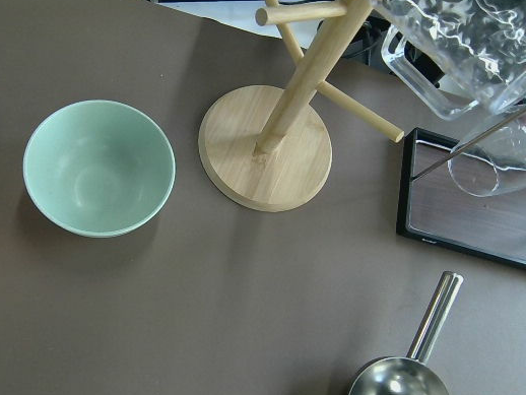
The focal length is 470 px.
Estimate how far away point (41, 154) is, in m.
0.430
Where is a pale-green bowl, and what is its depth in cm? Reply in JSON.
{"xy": [101, 169], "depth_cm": 47.2}
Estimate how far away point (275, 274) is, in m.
0.479
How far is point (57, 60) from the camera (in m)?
0.514
